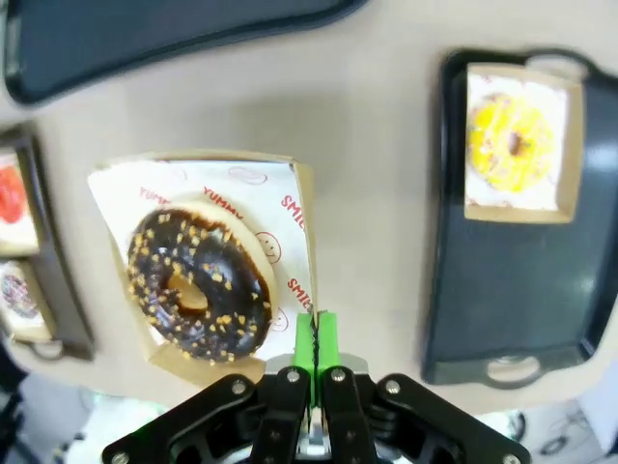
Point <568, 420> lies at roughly 1.645 m from the camera.
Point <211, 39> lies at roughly 0.305 m from the camera.
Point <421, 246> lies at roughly 0.370 m from the camera.
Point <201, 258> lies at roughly 0.160 m from the camera.
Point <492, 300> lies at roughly 0.381 m from the camera.
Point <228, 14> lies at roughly 0.293 m from the camera.
